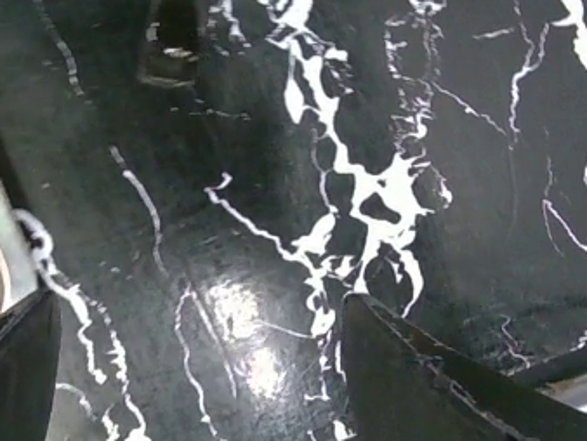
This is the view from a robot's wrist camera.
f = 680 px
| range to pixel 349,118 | 26.4 cm |
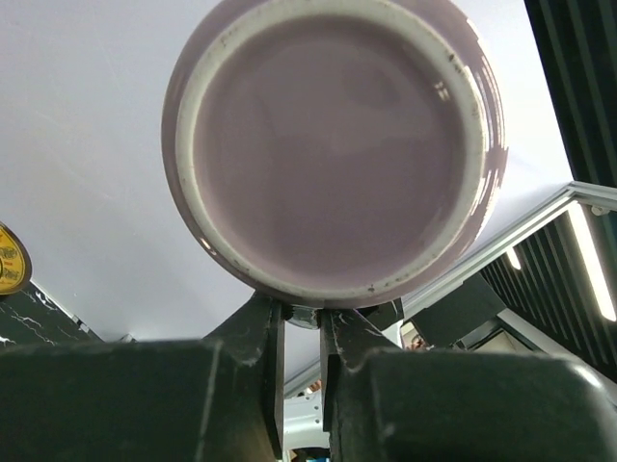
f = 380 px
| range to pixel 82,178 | 59.9 cm |
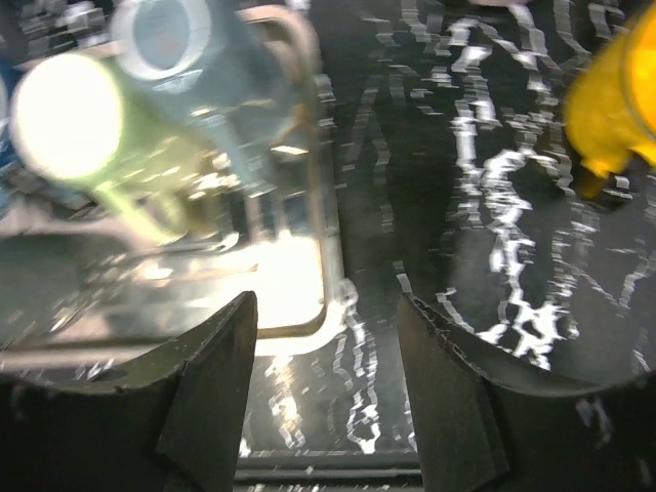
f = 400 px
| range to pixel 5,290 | 36.5 cm |
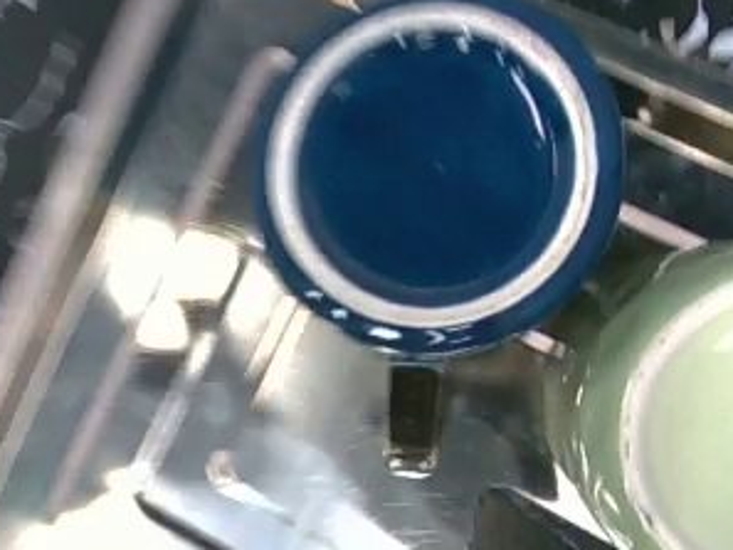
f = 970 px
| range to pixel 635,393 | 21.0 cm |
